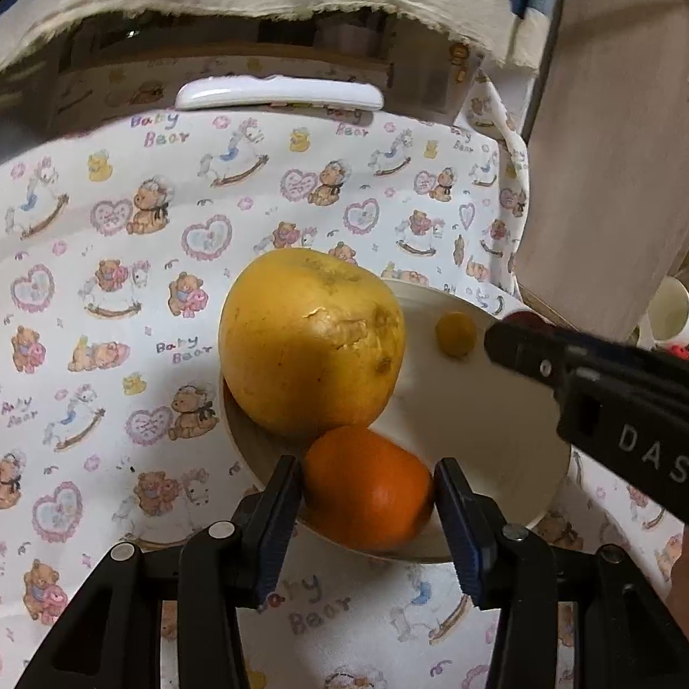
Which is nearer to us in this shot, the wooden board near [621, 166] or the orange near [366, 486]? the orange
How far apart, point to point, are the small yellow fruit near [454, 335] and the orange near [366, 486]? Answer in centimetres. 15 cm
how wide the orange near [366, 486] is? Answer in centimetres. 4 cm
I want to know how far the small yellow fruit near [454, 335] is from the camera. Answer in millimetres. 222 mm
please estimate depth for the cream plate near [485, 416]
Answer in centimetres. 20 cm
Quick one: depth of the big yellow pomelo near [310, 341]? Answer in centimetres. 12 cm
